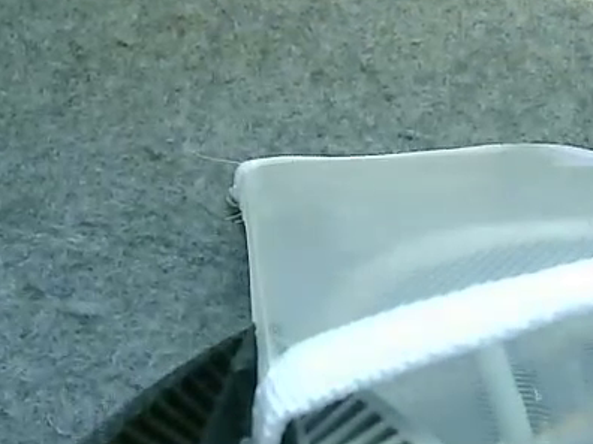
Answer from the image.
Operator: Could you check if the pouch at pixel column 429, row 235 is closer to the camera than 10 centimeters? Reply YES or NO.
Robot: NO
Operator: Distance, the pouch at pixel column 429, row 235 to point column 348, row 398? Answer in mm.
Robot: 163
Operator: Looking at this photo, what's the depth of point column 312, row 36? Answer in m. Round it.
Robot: 0.30
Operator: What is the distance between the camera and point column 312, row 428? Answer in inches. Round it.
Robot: 4
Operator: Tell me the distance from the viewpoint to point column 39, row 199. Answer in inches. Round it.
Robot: 11
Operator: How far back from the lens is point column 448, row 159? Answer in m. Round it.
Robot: 0.29
